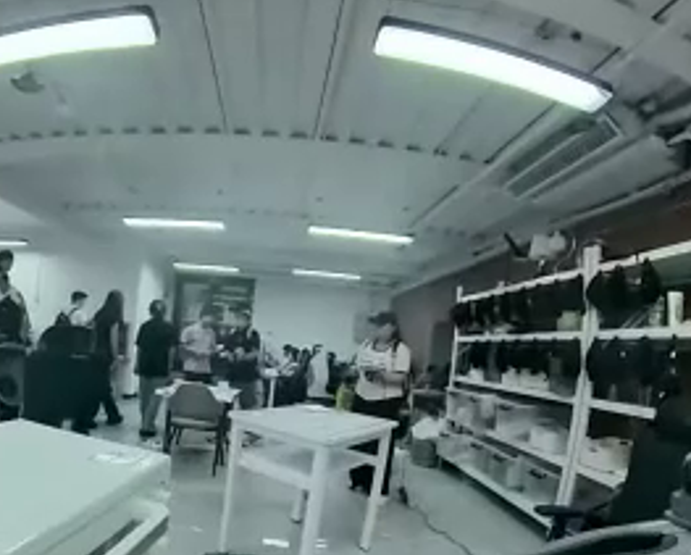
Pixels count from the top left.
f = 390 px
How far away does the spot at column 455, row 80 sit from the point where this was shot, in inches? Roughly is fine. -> The camera is separated from the spot at column 455, row 80 by 102 in.
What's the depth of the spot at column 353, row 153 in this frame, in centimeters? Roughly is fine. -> The spot at column 353, row 153 has a depth from the camera of 364 cm.
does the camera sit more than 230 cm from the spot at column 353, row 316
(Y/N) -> Y.
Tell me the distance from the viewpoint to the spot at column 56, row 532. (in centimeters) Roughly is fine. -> The spot at column 56, row 532 has a depth from the camera of 19 cm.
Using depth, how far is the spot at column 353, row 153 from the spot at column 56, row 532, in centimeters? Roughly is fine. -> The segment joining the spot at column 353, row 153 and the spot at column 56, row 532 has a length of 369 cm.
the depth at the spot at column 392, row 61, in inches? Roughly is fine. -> The range from the camera to the spot at column 392, row 61 is 97 in.
